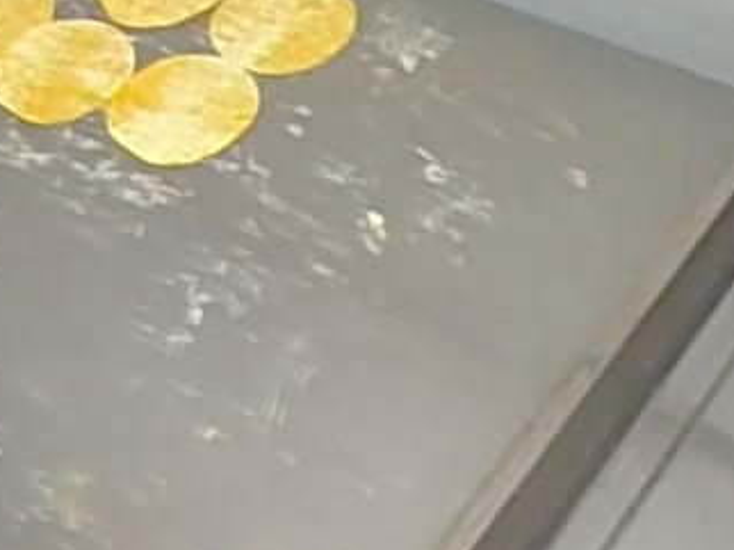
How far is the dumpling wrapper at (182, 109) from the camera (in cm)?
76.3
